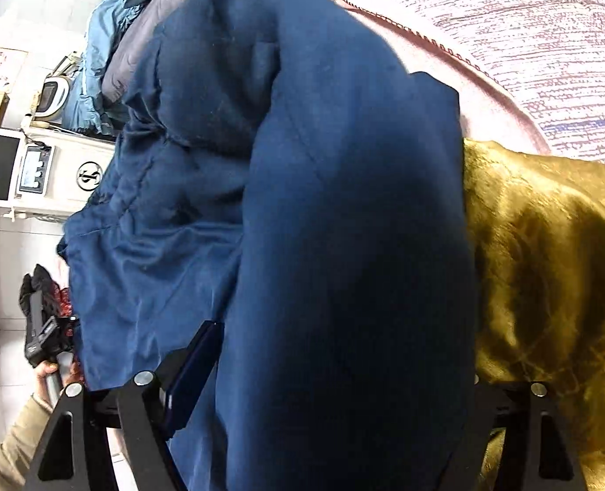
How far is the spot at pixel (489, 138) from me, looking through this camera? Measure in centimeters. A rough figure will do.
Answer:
~9 centimeters
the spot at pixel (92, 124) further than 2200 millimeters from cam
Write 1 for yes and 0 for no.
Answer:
0
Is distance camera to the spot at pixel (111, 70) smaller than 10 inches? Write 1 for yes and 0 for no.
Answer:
0
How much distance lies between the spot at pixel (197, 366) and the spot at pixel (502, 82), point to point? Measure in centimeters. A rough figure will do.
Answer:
~18 centimeters
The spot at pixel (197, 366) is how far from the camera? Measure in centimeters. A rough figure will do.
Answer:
~8 centimeters
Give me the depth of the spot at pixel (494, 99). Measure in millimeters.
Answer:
~86 millimeters
